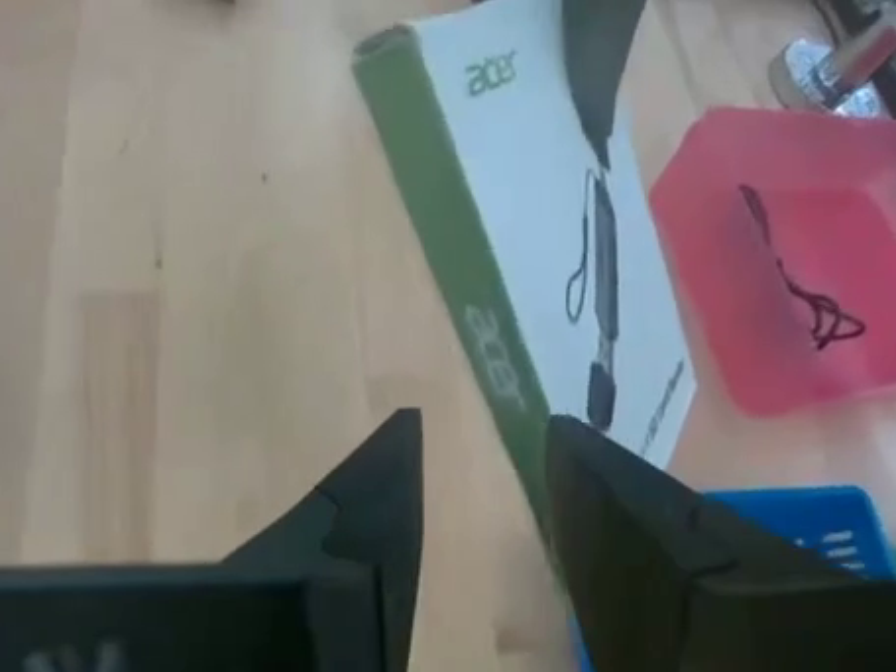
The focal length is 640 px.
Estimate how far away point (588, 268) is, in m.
0.135
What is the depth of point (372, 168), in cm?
36.6
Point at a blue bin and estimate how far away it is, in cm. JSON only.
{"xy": [824, 517], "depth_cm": 31.0}
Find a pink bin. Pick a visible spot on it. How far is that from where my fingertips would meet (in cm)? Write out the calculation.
Where the fingertips would meet: pixel (486, 456), depth ≈ 10.9 cm
Pink bin: pixel (867, 280), depth ≈ 47.0 cm
Ahead = object depth − fingertip depth = 47.0 − 10.9 = 36.1 cm
Right of the fingertips ≈ 31.9 cm
Down from the fingertips ≈ -6.9 cm
Distance = √(ahead² + right² + down²) = √(36.1² + 31.9² + (-6.9)²) = 48.7 cm
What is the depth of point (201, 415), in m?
0.278
